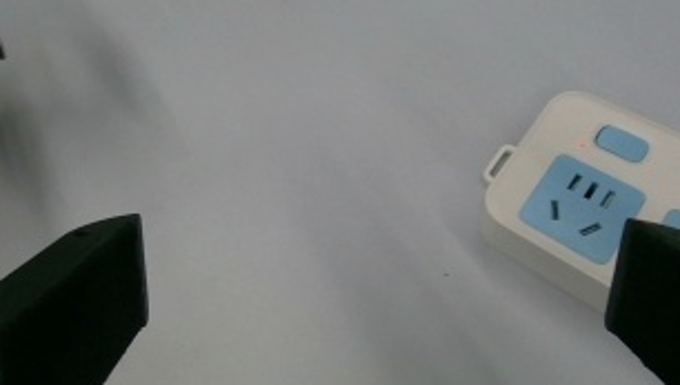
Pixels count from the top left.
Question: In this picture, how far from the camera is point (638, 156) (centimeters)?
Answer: Point (638, 156) sits about 18.4 centimeters away.

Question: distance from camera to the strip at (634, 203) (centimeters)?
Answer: The camera is 17.7 centimeters from the strip at (634, 203).

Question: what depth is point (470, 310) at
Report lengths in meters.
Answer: Point (470, 310) sits about 0.198 meters away.

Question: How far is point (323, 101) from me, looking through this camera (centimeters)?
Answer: Somewhere near 25.5 centimeters.

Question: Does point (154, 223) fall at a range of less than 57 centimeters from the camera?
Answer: Yep.

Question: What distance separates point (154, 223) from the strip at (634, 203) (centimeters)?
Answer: Roughly 21.0 centimeters.

